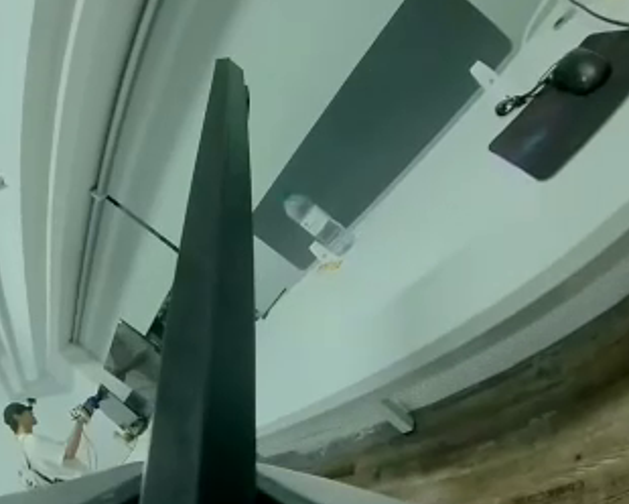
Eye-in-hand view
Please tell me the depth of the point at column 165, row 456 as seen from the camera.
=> 57 mm
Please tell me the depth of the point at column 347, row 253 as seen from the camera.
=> 806 mm
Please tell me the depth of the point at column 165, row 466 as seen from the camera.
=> 56 mm
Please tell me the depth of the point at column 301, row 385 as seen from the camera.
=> 526 mm
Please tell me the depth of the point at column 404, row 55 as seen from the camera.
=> 664 mm
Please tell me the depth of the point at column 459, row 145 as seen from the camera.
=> 696 mm
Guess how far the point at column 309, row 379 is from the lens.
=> 520 mm
